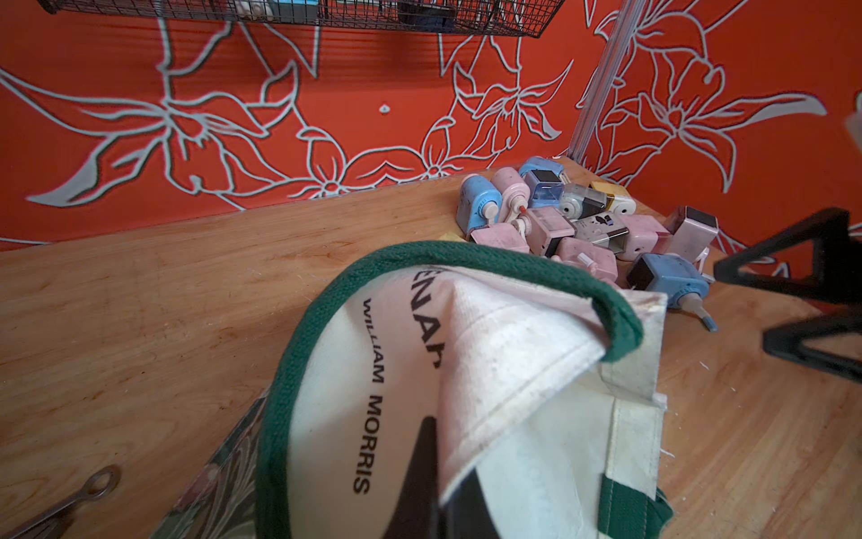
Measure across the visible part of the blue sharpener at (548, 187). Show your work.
True size ≈ 5.7 cm
Edge pixels: (529, 188), (563, 187)
Apparent size = √((563 − 529)² + (188 − 187)²) = 34 px
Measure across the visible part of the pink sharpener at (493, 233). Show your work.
True size ≈ 7.4 cm
Edge pixels: (473, 229), (524, 239)
Apparent size = √((524 − 473)² + (239 − 229)²) = 52 px
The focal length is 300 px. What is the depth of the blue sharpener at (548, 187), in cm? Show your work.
Depth = focal length × true size ÷ apparent size = 300 × 5.7 ÷ 34 = 50.3 cm
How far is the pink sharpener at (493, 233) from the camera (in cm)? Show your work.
Depth = focal length × true size ÷ apparent size = 300 × 7.4 ÷ 52 = 42.7 cm
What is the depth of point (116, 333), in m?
0.33
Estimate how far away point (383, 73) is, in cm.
52.5
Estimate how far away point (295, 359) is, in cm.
12.8
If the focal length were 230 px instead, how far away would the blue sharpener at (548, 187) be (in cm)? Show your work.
Depth = focal length × true size ÷ apparent size = 230 × 5.7 ÷ 34 = 38.6 cm
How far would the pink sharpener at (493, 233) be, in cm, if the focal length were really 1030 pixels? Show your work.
Depth = focal length × true size ÷ apparent size = 1030 × 7.4 ÷ 52 = 146.6 cm
